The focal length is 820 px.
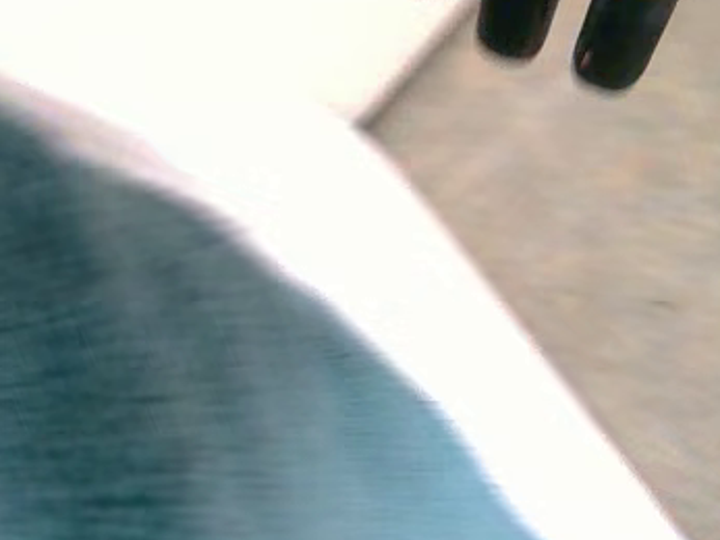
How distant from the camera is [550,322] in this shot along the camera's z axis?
0.71 meters

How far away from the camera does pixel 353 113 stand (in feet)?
2.79

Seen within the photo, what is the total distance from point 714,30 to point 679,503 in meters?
0.37

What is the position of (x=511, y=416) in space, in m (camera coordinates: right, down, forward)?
(0.099, 0.097, 0.558)

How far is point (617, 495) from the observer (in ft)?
1.90

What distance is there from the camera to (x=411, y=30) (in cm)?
81.4

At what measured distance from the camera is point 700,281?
2.113 feet

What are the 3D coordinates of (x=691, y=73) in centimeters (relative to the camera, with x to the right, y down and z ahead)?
(26.5, -15.8, 68.7)

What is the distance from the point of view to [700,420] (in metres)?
0.62

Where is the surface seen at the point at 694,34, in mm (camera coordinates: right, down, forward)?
(270, -192, 694)

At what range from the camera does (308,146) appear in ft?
2.30

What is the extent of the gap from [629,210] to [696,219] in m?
0.05

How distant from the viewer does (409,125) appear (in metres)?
0.86

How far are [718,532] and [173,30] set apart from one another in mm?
569

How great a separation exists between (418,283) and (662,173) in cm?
22.4

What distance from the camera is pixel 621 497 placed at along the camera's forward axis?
583 mm
